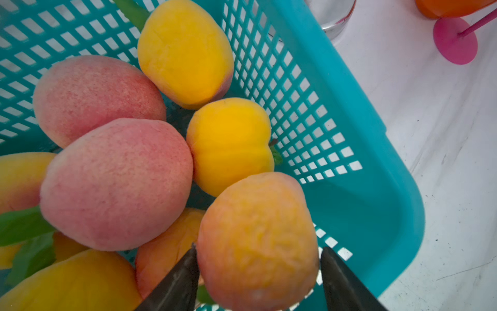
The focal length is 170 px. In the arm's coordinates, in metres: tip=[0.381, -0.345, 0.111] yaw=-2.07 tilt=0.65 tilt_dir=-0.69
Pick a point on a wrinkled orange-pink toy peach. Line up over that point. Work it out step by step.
Wrinkled orange-pink toy peach: pixel (256, 234)
Spot straight below the gripper: (255, 254)
Offset right in the image: about -0.003 m
Offset up in the image: about 0.016 m
Image right, in the arm's axes = (cos(yaw), sin(yaw)) = (cos(-2.07), sin(-2.07)) = (-0.479, -0.878)
Image up, in the arm's axes = (-sin(yaw), cos(yaw)) = (0.878, -0.479)
Move = offset right * image right + offset up * image up = -0.003 * (-0.479, -0.878) + 0.016 * (0.878, -0.479) = (0.015, -0.005) m
New position = tip + move = (0.381, -0.345) + (0.015, -0.005) = (0.396, -0.350) m
Length of the move = sqrt(0.015^2 + (-0.005)^2) = 0.016 m
Already lined up (within 0.02 m)? 0.016 < 0.02, so yes
